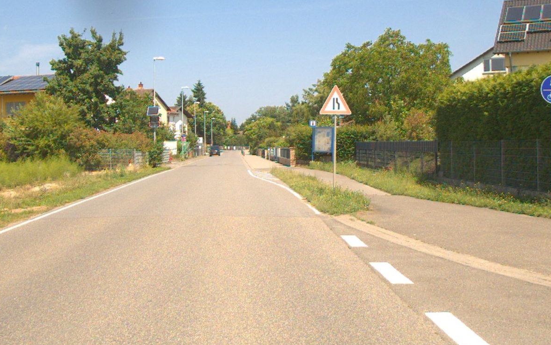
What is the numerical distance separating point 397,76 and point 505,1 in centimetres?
890

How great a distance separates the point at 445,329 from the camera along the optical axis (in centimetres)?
653

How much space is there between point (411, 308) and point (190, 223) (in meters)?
8.07

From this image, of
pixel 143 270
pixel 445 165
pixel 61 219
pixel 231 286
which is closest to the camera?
pixel 231 286

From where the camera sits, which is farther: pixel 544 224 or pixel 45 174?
pixel 45 174

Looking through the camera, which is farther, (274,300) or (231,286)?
(231,286)

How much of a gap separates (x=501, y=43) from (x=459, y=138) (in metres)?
25.4

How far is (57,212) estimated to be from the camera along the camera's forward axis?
17952mm

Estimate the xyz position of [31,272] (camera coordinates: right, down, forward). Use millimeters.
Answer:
(-2990, 1166, 9161)

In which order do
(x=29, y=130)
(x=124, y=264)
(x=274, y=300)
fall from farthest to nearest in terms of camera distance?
1. (x=29, y=130)
2. (x=124, y=264)
3. (x=274, y=300)

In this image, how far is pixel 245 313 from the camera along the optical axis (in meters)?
7.01

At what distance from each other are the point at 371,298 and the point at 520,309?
141 cm

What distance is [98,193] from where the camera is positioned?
2530 cm

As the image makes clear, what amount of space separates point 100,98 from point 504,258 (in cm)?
4882

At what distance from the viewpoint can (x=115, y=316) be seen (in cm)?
679

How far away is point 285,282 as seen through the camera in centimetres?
852

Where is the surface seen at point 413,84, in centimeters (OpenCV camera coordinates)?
(981, -600, 5378)

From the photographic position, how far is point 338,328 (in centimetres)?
652

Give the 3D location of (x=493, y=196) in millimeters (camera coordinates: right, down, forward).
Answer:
(5866, 611, 20494)

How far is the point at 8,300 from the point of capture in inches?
297

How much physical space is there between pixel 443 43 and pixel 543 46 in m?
12.4

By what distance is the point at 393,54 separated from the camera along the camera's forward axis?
54.7m

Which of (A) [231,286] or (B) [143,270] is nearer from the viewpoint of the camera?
(A) [231,286]
